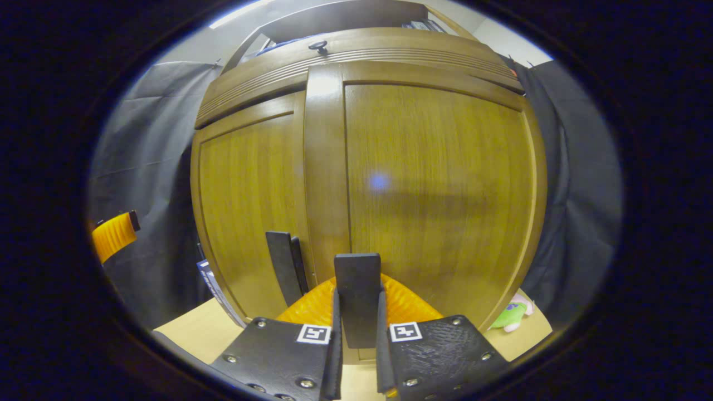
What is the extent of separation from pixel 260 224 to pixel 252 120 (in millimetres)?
146

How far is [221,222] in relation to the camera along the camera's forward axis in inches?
7.93

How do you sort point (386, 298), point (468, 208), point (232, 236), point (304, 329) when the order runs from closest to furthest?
point (304, 329)
point (386, 298)
point (468, 208)
point (232, 236)

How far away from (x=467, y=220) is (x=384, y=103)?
0.483 feet

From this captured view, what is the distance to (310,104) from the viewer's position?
140mm

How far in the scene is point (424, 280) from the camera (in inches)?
6.46

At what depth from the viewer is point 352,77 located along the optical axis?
0.13m

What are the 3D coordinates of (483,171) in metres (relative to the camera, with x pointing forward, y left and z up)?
(0.138, -0.122, 0.036)

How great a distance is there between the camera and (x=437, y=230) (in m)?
0.15

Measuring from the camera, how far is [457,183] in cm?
14.4

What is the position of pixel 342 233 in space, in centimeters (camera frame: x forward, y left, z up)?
(15.6, 1.4, -2.8)

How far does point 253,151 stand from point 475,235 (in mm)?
265

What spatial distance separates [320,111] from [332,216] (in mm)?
111

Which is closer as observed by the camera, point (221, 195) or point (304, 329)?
point (304, 329)

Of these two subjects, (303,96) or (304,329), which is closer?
(304,329)

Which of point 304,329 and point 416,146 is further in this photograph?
point 416,146

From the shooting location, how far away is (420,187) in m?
0.15

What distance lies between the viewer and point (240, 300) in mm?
233

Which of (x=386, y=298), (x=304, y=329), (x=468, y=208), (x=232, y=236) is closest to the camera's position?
(x=304, y=329)

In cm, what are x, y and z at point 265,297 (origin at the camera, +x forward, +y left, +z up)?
(21.5, 14.3, -16.2)

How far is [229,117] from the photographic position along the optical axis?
17.0cm

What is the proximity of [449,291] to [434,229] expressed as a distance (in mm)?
96

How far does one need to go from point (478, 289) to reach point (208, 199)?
0.40 m
